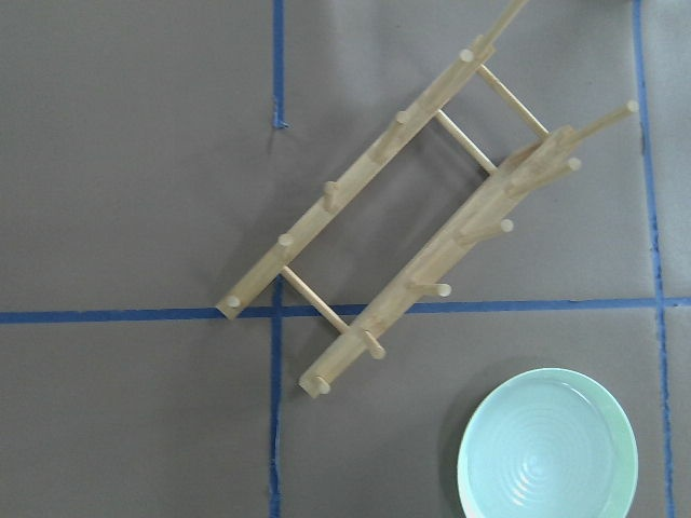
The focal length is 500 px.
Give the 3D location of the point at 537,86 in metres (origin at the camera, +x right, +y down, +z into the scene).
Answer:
(0.201, -0.184, 0.527)

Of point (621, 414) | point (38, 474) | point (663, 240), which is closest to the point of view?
point (38, 474)

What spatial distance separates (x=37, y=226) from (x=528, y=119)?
1.562ft

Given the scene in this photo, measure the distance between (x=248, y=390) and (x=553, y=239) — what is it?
33.6 centimetres

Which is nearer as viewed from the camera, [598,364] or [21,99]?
[21,99]

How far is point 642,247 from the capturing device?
53.2 cm

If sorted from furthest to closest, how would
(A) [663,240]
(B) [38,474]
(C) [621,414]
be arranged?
(A) [663,240] > (C) [621,414] > (B) [38,474]

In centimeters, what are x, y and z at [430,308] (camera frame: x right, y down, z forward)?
(8.1, 4.4, 48.4)

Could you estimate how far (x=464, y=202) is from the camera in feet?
1.64

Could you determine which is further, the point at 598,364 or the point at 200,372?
the point at 598,364

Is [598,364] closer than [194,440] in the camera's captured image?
No

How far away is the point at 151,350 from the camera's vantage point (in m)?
0.43

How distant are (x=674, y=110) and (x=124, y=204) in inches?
22.94

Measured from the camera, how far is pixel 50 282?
1.394 ft

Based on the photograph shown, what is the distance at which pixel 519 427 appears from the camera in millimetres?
484

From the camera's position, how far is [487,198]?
44.3 centimetres

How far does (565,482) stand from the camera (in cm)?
48.7

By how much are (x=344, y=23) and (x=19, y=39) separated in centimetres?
29.5

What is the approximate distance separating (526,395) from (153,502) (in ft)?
1.15

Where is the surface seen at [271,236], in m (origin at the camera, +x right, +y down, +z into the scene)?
(-0.068, -0.023, 0.461)

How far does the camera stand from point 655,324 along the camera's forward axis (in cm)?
52.7

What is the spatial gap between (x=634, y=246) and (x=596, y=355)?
124 mm

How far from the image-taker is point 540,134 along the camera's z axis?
520 mm
